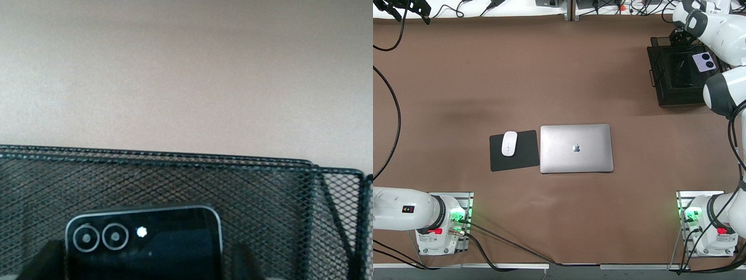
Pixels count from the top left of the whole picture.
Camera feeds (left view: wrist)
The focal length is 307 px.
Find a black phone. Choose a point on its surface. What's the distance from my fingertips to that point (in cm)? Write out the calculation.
Where the fingertips would meet: at (150, 251), depth ≈ 16.4 cm
Black phone: at (144, 266), depth ≈ 13.9 cm
Ahead = object depth - fingertip depth = 13.9 - 16.4 = -2.5 cm
Right of the fingertips ≈ -0.1 cm
Down from the fingertips ≈ -0.3 cm
Straight-line distance = √(ahead² + right² + down²) = √((-2.5)² + (-0.1)² + (-0.3)²) = 2.5 cm
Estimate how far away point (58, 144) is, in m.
0.23
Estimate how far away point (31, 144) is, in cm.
22.5
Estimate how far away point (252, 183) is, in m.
0.23
